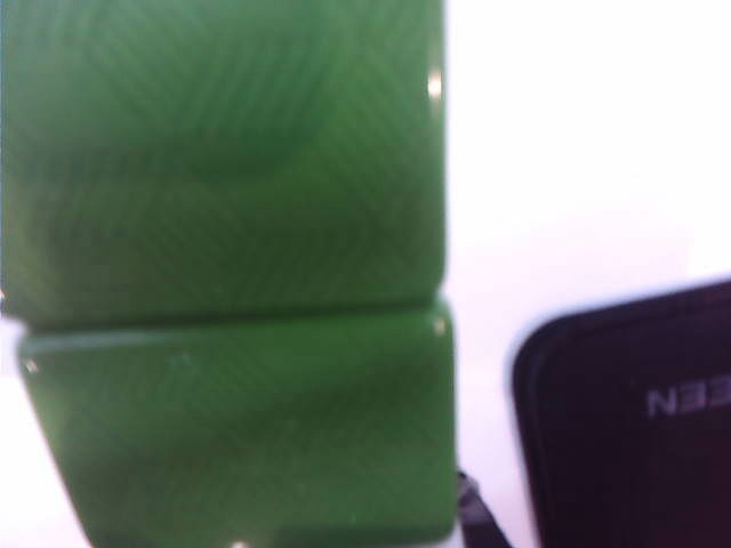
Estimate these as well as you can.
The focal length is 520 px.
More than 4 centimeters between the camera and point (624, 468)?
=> yep
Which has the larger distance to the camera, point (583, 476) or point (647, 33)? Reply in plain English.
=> Between point (583, 476) and point (647, 33), the object deeper in the scene is point (583, 476).
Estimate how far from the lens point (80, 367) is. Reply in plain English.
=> Relative to the camera, point (80, 367) sits at a depth of 4.9 centimeters.
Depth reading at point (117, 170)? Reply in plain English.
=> The camera depth at point (117, 170) is 4.2 centimeters.
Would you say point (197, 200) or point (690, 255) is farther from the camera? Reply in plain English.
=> Of point (197, 200) and point (690, 255), the one sitting further away is point (690, 255).
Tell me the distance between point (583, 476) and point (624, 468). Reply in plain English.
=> The actual distance between point (583, 476) and point (624, 468) is close to 0.8 centimeters.
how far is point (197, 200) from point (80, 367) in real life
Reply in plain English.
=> Between point (80, 367) and point (197, 200), the distance is 2.1 centimeters.
